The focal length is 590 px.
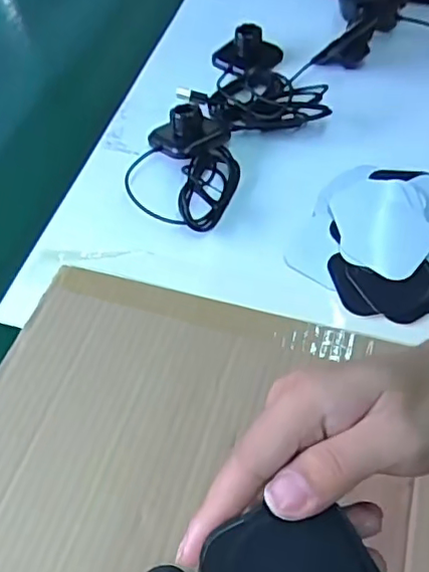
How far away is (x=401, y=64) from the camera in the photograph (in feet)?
1.893

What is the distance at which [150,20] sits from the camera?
46.94 inches

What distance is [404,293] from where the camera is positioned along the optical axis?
41.3 cm

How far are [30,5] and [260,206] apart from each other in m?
0.735

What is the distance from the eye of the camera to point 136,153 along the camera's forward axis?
20.40 inches

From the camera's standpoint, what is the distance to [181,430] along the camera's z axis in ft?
1.174

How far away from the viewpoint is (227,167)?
49.4cm

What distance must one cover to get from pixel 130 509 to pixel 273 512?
5.63 inches

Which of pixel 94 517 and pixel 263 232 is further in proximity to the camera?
pixel 263 232

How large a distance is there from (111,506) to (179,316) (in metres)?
0.135

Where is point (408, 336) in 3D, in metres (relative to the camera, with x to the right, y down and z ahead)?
(0.130, 0.035, 0.398)

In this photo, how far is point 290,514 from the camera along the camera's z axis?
0.212 m

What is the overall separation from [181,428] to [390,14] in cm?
48.0

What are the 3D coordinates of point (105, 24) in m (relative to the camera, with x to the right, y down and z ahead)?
(-0.201, -0.477, 1.108)

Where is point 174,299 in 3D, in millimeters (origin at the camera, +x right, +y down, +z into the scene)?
(-29, 10, 414)

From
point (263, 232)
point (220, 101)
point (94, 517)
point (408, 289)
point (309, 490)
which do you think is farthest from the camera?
point (220, 101)

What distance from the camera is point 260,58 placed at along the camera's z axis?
0.595 meters

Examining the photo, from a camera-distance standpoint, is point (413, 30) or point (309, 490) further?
point (413, 30)

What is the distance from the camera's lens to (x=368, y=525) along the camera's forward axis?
237 mm

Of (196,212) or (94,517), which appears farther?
(196,212)

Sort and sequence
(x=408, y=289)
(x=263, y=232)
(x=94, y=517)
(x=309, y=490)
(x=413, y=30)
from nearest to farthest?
(x=309, y=490)
(x=94, y=517)
(x=408, y=289)
(x=263, y=232)
(x=413, y=30)

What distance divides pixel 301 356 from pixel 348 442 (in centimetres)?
16.8

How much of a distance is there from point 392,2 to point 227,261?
35.8 centimetres
